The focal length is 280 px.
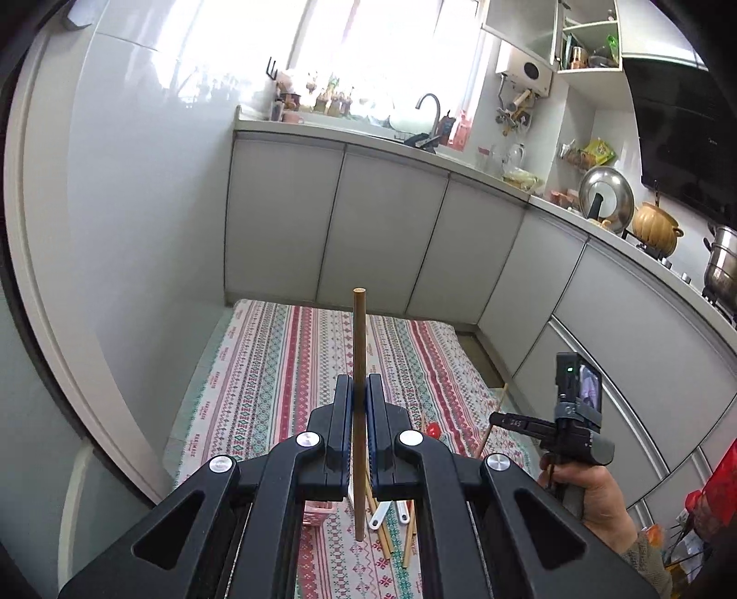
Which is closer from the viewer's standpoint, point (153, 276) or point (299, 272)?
point (153, 276)

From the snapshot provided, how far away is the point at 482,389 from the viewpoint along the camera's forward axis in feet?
2.00

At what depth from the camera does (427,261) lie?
1.15 m

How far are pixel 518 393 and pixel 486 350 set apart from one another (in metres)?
0.32

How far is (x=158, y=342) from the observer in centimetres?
56.6

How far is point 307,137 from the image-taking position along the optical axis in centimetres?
83.3

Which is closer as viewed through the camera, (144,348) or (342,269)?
(144,348)

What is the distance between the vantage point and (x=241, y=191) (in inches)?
35.80

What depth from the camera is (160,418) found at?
56.7cm

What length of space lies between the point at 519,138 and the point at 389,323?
1.54 metres

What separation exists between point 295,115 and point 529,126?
4.648 feet

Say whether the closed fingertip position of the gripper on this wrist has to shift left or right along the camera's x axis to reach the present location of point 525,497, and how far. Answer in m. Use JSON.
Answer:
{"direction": "right", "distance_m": 0.042}

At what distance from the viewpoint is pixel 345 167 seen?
913 millimetres

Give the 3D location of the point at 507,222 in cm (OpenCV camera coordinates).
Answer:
(64.7, -39.1, 108.1)

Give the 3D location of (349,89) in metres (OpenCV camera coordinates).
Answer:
(-0.059, -1.225, 1.208)

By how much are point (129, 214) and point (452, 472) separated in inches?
22.97

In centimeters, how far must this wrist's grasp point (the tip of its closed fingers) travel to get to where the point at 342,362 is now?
47.1

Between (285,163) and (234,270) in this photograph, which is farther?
(234,270)

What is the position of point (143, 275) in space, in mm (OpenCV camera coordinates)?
(-456, -76, 465)

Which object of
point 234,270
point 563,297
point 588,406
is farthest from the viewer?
point 234,270

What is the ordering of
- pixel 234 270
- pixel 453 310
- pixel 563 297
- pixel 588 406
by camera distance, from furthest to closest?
pixel 453 310
pixel 234 270
pixel 563 297
pixel 588 406

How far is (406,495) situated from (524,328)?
1.17 meters

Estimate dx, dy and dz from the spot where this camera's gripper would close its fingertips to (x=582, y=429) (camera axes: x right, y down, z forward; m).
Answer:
(0.205, 0.074, 0.053)

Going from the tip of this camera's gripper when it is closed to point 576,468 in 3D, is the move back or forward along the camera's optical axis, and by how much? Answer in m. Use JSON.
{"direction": "forward", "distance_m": 0.042}

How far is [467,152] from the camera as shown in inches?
55.01

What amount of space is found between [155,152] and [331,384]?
1.956 ft

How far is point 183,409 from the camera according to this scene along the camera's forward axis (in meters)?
0.71
